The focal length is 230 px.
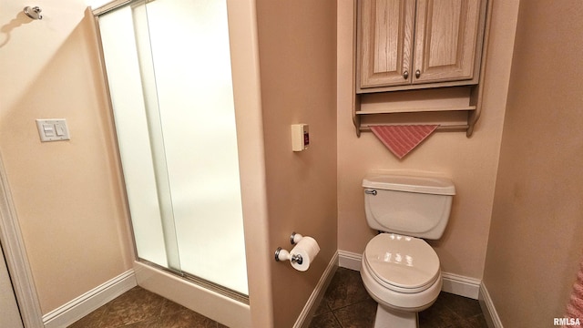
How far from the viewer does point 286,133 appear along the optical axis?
103cm

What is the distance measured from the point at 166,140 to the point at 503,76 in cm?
193

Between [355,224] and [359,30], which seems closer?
[359,30]

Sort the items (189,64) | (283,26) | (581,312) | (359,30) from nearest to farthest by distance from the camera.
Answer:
(581,312), (283,26), (189,64), (359,30)

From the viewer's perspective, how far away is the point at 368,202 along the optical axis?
4.86 feet

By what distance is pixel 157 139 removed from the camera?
1.38 metres

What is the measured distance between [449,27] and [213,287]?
6.36 feet

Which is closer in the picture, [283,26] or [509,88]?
[283,26]

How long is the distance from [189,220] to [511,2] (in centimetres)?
212

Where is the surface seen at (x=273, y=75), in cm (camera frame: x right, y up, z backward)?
(-7, 36, -92)

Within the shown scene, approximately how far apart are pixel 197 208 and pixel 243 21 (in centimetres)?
100

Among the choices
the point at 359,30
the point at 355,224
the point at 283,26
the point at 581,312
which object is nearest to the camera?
the point at 581,312

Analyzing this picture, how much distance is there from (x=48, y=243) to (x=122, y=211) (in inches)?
15.2

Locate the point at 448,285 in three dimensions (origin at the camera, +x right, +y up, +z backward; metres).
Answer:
(1.06, -0.82, -1.54)

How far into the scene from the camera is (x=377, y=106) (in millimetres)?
1559

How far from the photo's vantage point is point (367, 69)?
1395 millimetres

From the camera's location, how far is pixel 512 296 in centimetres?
106

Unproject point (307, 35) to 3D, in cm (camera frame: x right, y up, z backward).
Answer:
(8, 66, -117)

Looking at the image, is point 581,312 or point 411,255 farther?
point 411,255

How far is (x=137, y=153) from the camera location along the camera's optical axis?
1481mm

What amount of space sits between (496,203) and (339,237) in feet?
3.33

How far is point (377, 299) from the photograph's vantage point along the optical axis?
3.51 feet

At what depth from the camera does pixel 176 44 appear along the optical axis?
118cm
